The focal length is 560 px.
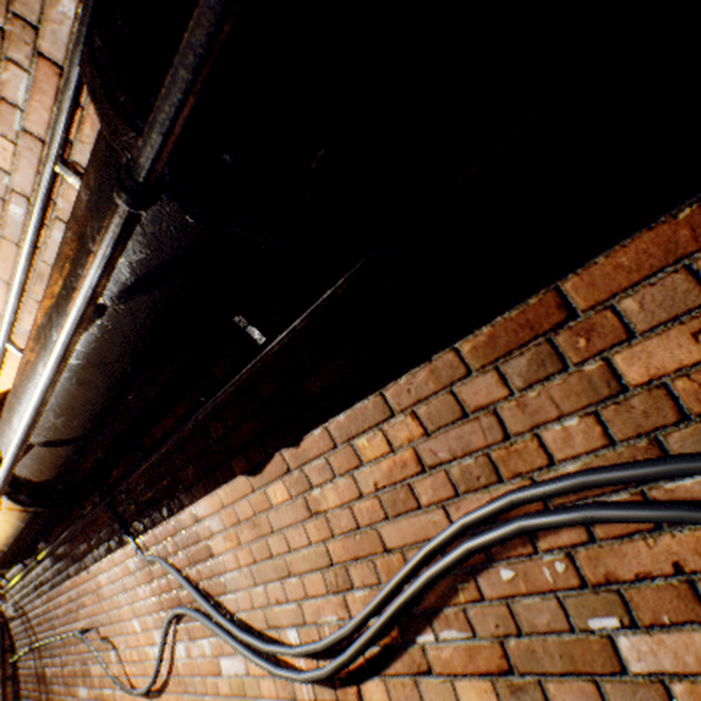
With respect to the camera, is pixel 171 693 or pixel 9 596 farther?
pixel 9 596

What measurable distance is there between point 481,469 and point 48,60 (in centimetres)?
173

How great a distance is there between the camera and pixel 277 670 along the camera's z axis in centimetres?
230

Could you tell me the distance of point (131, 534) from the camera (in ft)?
11.2

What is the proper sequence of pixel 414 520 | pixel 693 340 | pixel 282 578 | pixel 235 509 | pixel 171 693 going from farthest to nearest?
pixel 171 693, pixel 235 509, pixel 282 578, pixel 414 520, pixel 693 340

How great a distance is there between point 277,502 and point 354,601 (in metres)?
0.49

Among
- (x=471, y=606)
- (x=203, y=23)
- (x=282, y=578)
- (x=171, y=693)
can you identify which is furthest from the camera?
(x=171, y=693)

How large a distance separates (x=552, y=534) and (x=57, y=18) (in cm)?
191

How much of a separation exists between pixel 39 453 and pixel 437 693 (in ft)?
5.05

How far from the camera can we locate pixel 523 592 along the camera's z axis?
1549 millimetres

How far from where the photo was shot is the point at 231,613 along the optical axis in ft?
9.04

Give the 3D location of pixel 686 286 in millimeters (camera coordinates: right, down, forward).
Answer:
(630, -126, 1181)

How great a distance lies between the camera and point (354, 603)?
205 centimetres

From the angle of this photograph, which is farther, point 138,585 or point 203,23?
point 138,585

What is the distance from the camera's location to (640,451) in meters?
1.31

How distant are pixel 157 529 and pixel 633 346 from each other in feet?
9.23

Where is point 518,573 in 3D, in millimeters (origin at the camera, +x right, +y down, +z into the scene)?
(420, 575, 1555)

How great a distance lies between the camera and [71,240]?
3.86 ft

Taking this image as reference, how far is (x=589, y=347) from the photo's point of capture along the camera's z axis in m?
1.33

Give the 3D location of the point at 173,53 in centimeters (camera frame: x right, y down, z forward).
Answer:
(-26, -43, 77)

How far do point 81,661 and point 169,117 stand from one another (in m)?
5.91

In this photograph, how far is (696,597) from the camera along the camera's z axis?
49.7 inches

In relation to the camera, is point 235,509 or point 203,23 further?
point 235,509
